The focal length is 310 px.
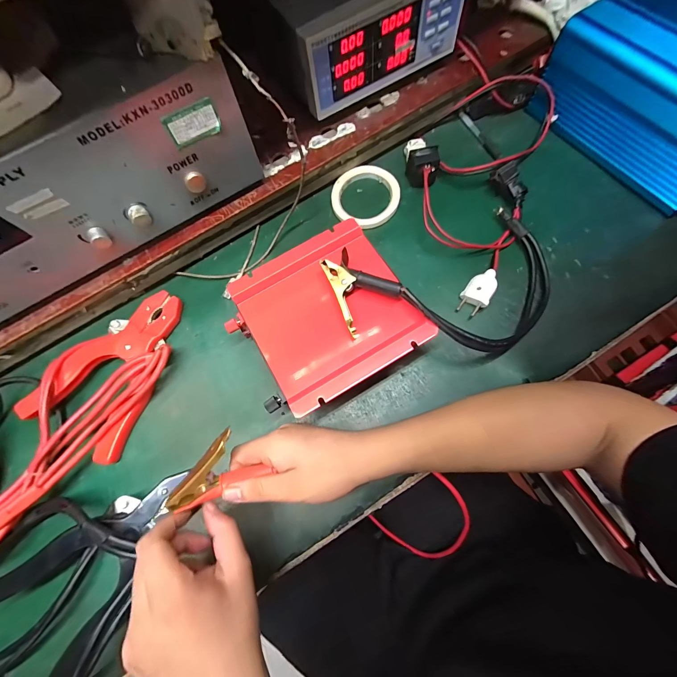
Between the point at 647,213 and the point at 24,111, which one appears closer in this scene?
the point at 24,111

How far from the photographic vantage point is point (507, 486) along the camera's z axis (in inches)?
14.16

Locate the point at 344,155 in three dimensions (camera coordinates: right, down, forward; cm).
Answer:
(0.8, -25.2, 42.8)

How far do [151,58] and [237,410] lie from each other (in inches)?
13.64

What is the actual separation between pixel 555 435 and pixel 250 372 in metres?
0.324

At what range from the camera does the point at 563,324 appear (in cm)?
36.1

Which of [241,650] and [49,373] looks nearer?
[241,650]

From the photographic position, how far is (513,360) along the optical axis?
359mm

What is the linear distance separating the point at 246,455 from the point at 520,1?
0.665 meters

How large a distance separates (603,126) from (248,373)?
552mm

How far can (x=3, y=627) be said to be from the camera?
30.9 cm

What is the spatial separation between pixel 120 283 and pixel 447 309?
409 millimetres

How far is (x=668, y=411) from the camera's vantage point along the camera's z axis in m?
0.258

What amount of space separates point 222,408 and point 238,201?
261mm

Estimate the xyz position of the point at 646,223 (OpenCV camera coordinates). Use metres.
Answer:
(0.386, -0.144, 0.389)

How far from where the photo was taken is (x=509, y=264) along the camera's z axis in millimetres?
398

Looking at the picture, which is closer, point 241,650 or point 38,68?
point 241,650

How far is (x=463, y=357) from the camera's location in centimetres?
37.1

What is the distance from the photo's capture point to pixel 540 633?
312 mm

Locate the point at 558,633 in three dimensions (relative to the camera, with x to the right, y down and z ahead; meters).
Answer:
(0.215, 0.288, 0.303)

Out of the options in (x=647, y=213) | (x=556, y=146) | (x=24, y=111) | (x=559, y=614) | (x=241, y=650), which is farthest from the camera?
(x=556, y=146)

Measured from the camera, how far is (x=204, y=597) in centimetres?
22.7

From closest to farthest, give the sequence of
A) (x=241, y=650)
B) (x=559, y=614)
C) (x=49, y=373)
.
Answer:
1. (x=241, y=650)
2. (x=559, y=614)
3. (x=49, y=373)
